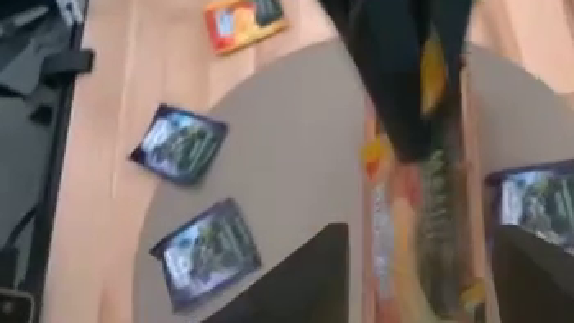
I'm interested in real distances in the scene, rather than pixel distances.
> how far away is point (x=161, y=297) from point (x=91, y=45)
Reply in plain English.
Estimated: 11.5 inches.
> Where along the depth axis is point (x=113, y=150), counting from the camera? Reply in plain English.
Maybe 20.6 inches.
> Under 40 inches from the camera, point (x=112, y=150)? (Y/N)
Y
